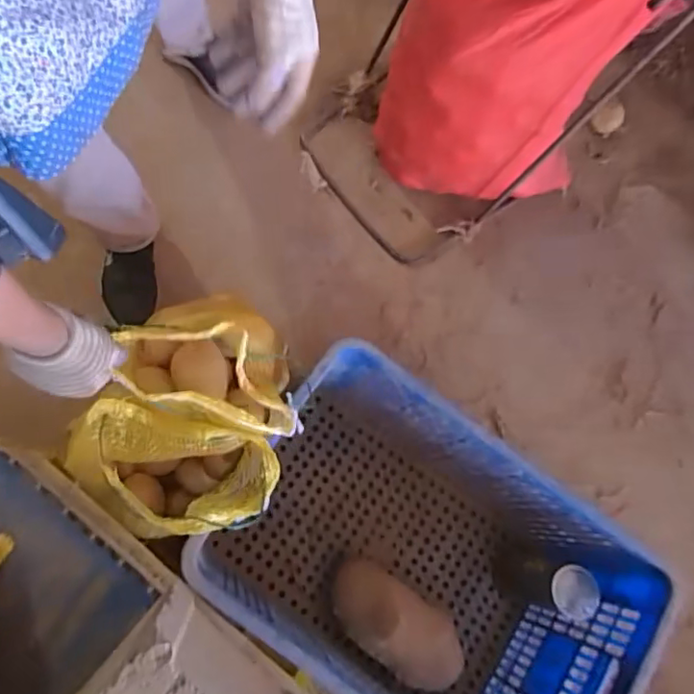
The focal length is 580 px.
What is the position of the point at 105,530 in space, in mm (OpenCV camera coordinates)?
(-270, 202, 622)

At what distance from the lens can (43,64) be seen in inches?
20.51

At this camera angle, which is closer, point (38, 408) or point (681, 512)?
point (38, 408)

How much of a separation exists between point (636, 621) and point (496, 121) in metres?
0.691

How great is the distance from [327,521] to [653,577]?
43.9cm

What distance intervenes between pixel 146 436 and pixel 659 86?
130.8 centimetres

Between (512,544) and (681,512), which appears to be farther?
(681,512)

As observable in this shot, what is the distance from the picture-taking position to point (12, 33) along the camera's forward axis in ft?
1.588

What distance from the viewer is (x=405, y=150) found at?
1.015 meters

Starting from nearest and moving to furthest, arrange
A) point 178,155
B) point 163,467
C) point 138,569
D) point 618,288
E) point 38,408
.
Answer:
point 138,569 → point 163,467 → point 38,408 → point 178,155 → point 618,288

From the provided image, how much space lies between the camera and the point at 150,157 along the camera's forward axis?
1.016 meters

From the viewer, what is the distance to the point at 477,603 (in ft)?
3.072

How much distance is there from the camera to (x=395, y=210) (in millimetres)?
1113

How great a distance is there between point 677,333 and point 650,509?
1.137ft

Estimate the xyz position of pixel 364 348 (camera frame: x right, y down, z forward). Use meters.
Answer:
(0.017, 0.001, 0.732)

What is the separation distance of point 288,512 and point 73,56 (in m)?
0.685

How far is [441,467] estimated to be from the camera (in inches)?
39.17

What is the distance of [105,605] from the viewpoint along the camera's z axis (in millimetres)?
522

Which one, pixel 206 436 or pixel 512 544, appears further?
pixel 512 544

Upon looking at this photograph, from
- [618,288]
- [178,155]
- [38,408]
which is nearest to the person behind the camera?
[38,408]

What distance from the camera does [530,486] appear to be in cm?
77.3

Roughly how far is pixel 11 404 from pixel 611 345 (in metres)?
1.058

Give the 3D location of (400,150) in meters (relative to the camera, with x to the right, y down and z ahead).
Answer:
(0.087, -0.346, 1.029)
